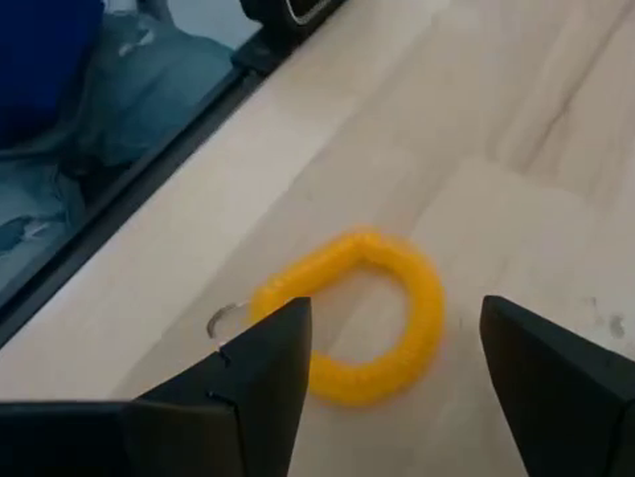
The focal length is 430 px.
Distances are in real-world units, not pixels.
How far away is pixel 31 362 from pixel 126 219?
56 mm

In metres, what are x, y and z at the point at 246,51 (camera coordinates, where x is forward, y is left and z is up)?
(0.195, 0.031, 0.083)

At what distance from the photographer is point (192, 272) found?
15.0cm

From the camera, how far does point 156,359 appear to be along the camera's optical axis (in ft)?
0.452

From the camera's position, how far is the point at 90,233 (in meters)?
0.168

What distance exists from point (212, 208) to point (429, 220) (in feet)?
0.254

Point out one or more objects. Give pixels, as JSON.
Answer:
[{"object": "yellow-orange coil ring", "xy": [355, 317]}]

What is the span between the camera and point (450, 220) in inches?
5.31

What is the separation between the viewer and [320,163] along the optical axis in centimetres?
15.8

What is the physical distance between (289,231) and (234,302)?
0.096 ft

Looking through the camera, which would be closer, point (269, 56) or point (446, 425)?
point (446, 425)

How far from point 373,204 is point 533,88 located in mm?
76

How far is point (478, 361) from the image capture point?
0.370ft

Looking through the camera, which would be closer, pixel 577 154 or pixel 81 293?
pixel 577 154

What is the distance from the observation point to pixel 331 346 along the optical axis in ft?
0.413

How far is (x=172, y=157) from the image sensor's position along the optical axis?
0.177m

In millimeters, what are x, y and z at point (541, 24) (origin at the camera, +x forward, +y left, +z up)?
(169, -92, 87)
